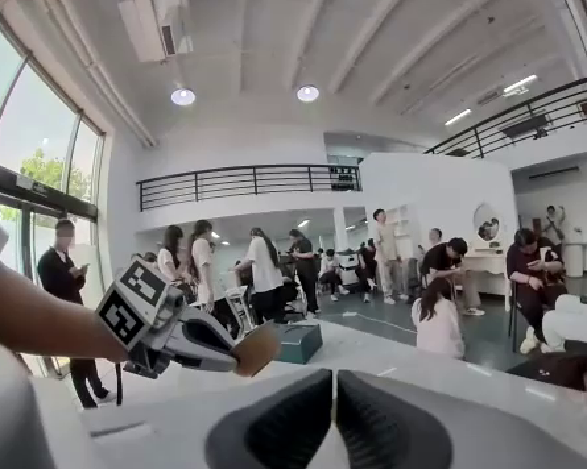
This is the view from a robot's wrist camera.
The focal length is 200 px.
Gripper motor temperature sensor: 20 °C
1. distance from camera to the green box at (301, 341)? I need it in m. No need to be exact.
0.5 m.
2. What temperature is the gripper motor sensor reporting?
The gripper motor sensor reports 20 °C.
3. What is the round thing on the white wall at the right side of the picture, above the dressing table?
It looks like a round mirror.
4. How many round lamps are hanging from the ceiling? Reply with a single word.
Two
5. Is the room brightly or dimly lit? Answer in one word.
Brightly
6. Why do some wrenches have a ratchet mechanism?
A ratchet lets you keep turning a fastener in one direction without lifting the wrench off and repositioning it.
